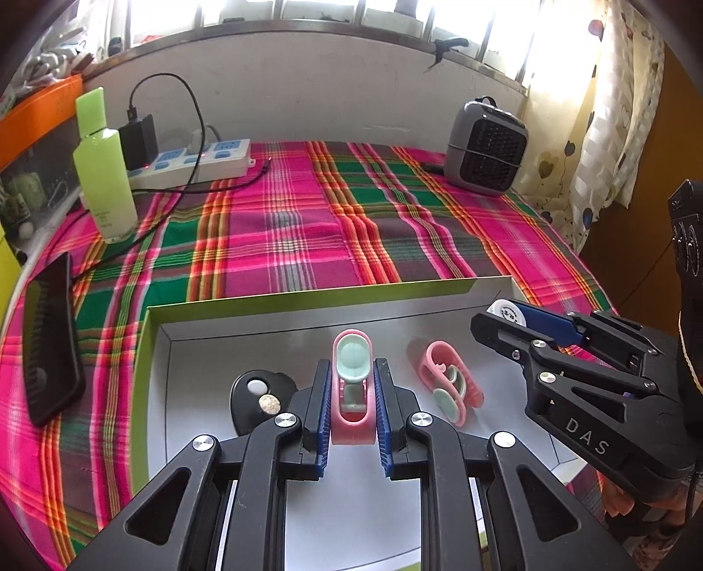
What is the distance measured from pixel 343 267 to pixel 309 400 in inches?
5.13

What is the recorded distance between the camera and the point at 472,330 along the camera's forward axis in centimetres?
14.8

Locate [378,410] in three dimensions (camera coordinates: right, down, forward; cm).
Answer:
(1.0, 4.1, 9.4)

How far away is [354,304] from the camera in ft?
0.516

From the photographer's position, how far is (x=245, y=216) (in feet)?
0.746

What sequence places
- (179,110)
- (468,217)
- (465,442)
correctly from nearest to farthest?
(465,442), (468,217), (179,110)

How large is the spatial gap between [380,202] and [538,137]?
20.98 inches

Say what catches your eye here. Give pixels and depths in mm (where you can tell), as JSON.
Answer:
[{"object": "grey heater", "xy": [485, 147], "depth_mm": 289}, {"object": "charger", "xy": [138, 142]}, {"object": "plaid tablecloth", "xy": [307, 228], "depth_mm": 227}, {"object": "green bottle", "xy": [103, 175]}, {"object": "green-rimmed box", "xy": [151, 342], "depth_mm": 116}, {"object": "black phone", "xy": [48, 338]}]

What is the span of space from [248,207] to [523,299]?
25.2 centimetres

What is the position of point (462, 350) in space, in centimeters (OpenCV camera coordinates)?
(7.6, 3.6, 17.2)

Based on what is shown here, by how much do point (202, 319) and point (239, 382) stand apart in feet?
0.147

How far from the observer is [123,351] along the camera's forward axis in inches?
5.17

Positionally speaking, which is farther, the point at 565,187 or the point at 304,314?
the point at 565,187

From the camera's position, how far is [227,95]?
0.332 metres

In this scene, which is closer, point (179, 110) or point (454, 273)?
point (454, 273)

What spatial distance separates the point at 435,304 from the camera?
17.9 cm

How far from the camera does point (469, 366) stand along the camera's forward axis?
0.165 metres

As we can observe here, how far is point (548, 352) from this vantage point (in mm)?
95
